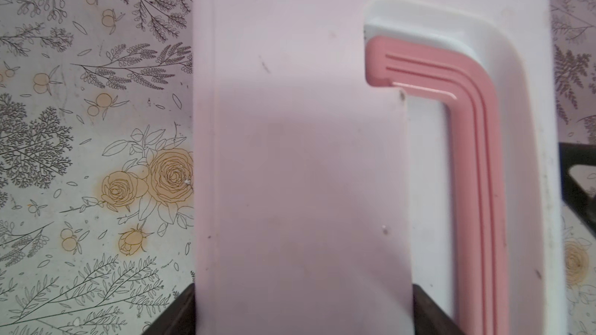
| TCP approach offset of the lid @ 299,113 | 18mm. |
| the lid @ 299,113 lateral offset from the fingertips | Left 1mm. |
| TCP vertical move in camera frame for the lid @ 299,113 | Up. |
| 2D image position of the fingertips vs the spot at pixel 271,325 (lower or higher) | Higher. |
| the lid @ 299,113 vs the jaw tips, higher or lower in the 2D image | Higher. |
